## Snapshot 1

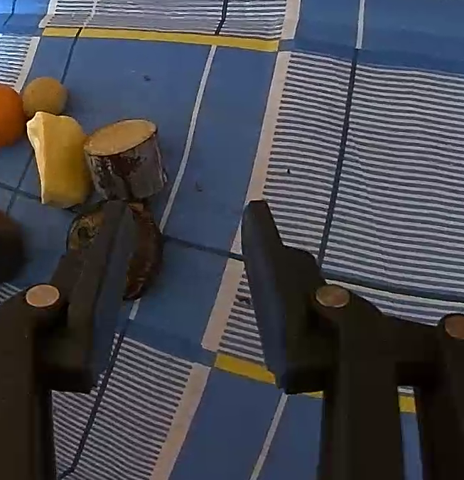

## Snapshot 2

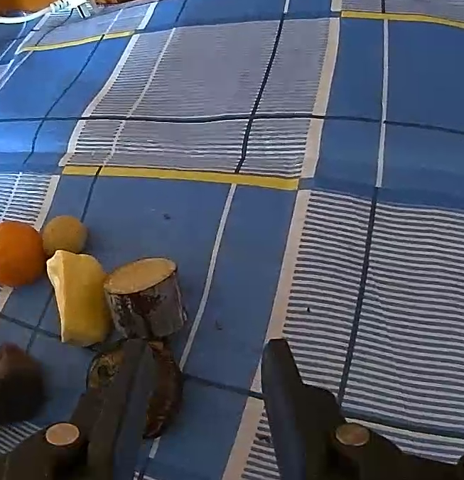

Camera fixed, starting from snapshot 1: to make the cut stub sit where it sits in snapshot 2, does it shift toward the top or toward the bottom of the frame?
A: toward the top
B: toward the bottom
B

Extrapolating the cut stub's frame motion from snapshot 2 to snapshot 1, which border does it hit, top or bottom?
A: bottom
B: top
B

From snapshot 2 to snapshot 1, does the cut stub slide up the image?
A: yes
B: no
A

